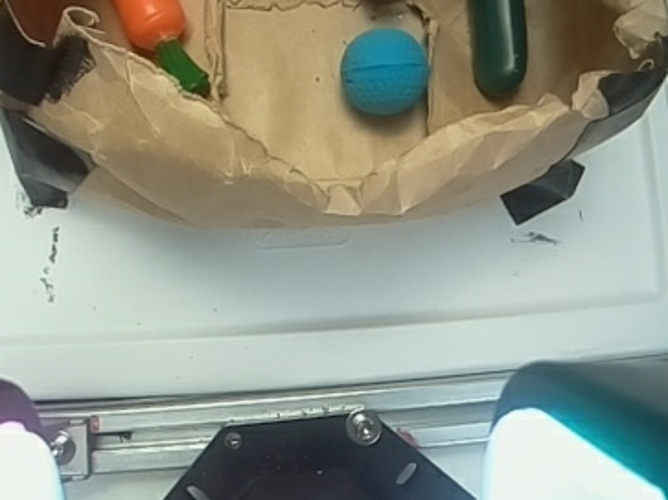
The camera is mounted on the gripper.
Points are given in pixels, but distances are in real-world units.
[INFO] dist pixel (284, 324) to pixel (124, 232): 3.5 inches.
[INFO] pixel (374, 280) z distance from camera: 11.7 inches.
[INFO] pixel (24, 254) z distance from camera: 10.8 inches.
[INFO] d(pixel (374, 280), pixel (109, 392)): 5.4 inches.
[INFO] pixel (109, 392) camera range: 11.0 inches.
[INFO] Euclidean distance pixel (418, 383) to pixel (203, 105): 7.3 inches.
